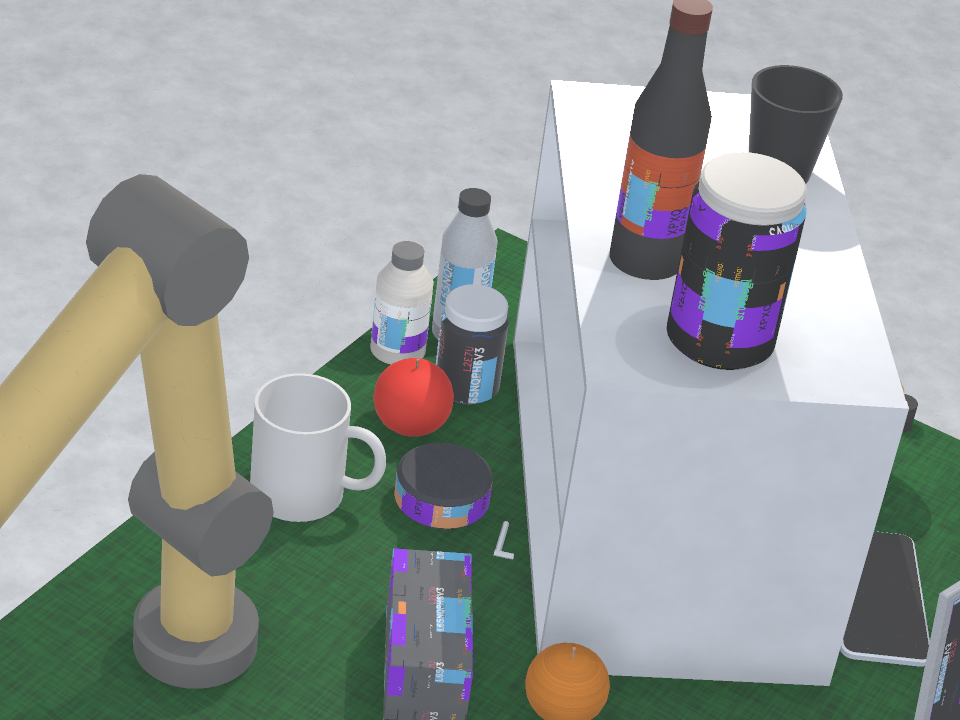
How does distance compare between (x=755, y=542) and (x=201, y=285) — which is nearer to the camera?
(x=201, y=285)

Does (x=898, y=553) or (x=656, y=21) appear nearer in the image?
(x=898, y=553)

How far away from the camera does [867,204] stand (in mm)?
4202

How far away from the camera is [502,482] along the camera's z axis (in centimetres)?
202.4

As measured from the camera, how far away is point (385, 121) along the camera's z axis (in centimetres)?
425.4

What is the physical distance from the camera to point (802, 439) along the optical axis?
1697 mm

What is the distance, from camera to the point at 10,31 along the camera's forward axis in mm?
4369

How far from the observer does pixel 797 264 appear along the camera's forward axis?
5.968 feet

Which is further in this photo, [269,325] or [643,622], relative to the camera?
[269,325]

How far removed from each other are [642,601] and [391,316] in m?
0.447

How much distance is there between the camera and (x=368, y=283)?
3835 millimetres

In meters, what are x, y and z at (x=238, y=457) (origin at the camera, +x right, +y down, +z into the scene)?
(-0.217, 0.088, 2.013)

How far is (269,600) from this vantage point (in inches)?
73.76

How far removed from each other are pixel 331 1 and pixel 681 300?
9.951ft

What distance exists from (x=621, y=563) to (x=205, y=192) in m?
2.357

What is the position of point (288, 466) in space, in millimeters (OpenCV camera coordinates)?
(-164, 91, 1916)

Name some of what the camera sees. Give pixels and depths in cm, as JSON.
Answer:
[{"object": "jar", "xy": [473, 342], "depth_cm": 205.6}, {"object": "bottle", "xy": [402, 305], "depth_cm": 210.0}]

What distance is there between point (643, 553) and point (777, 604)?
126 mm
